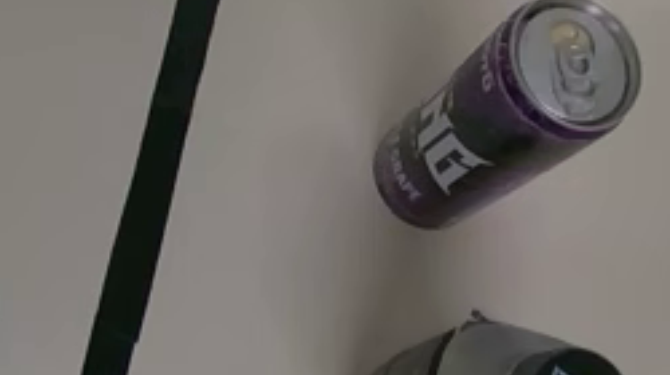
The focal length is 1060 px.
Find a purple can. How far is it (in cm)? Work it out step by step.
Location: (548, 84)
Edges: (459, 67), (551, 164)
Size in the image = sqrt((551 - 459)**2 + (164 - 67)**2) = 134 px
True size ~ 5.1 cm
Depth = focal length * true size / size in the image = 1060 * 5.1 / 134 = 40.3 cm
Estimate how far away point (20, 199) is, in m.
0.45
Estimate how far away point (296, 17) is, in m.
0.52
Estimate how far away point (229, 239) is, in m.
0.47
